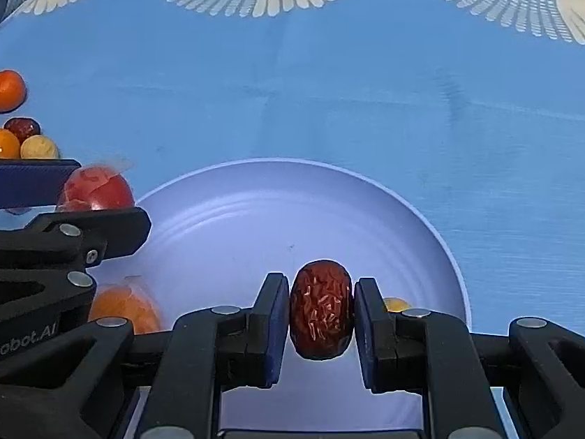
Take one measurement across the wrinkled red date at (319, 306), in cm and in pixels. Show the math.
True size: about 2.7 cm
Opposite edges: (318, 261), (322, 359)
Apparent size = sqrt((322 - 318)^2 + (359 - 261)^2) = 98 px
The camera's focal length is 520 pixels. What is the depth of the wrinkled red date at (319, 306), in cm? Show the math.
Distance = focal length * true size / apparent size = 520 * 2.7 / 98 = 14.3 cm
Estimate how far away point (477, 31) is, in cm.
44.5
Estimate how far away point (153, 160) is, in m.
0.35
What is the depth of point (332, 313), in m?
0.13
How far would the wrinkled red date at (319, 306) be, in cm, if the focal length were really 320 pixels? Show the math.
Distance = focal length * true size / apparent size = 320 * 2.7 / 98 = 8.8 cm
